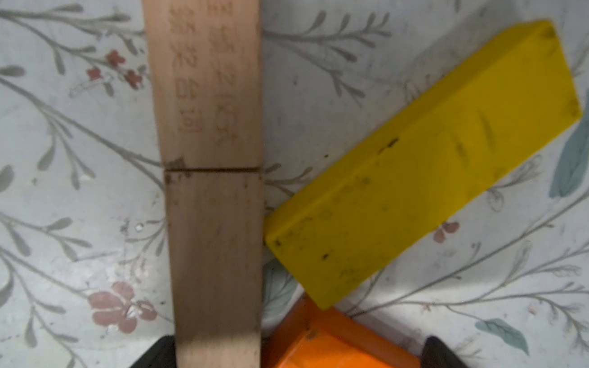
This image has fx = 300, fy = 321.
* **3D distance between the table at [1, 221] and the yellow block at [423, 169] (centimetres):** 11.8
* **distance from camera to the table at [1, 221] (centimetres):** 8.7
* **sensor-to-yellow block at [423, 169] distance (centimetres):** 8.2
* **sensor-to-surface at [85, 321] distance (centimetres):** 10.0
